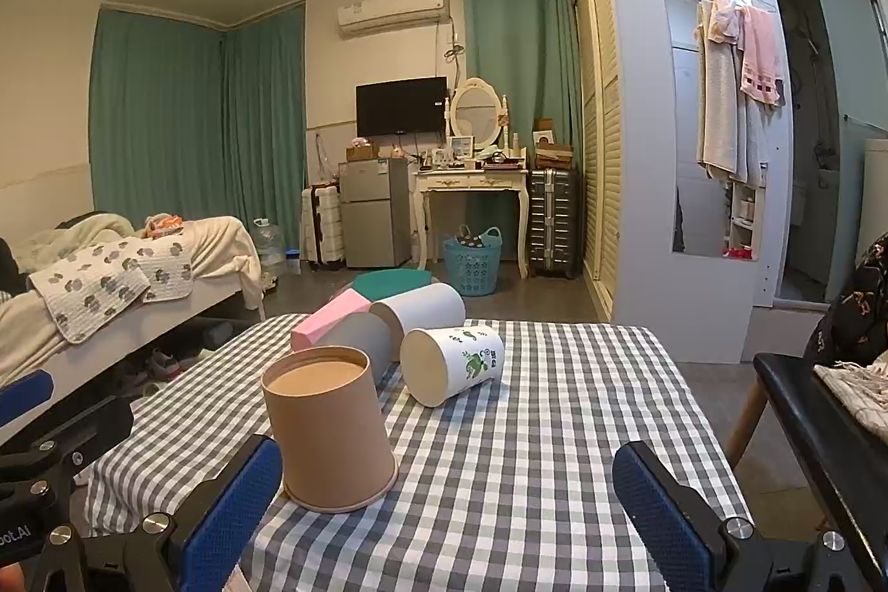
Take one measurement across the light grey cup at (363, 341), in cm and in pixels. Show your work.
Physical size ≈ 6.2 cm
Edge pixels: (336, 323), (390, 359)
Size in pixels = √((390 - 336)² + (359 - 323)²) = 65 px
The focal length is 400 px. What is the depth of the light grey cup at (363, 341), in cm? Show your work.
Depth = focal length × physical size / size in pixels = 400 × 6.2 / 65 = 38.2 cm
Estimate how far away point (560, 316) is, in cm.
193.1
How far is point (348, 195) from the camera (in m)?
2.701
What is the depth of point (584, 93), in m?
2.269
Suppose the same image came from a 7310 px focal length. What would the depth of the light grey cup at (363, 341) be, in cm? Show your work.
Depth = focal length × physical size / size in pixels = 7310 × 6.2 / 65 = 697.3 cm
